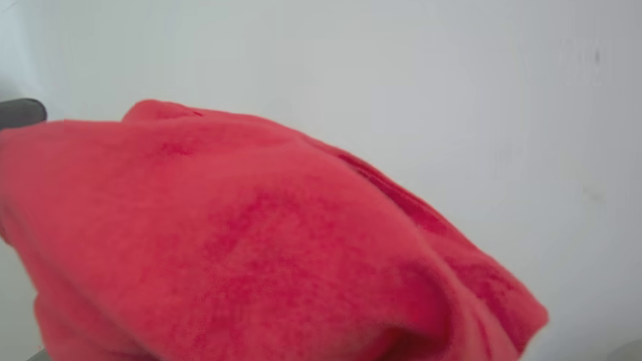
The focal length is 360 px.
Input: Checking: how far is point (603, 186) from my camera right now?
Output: 18.3 in.
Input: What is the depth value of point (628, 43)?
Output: 16.8 in.
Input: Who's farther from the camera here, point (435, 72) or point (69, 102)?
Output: Point (69, 102).
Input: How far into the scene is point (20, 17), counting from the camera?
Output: 29.3 in.
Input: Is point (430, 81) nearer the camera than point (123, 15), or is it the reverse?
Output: Point (430, 81).
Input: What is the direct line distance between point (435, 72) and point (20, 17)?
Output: 33.9 in.
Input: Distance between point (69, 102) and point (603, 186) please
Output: 37.6 in.
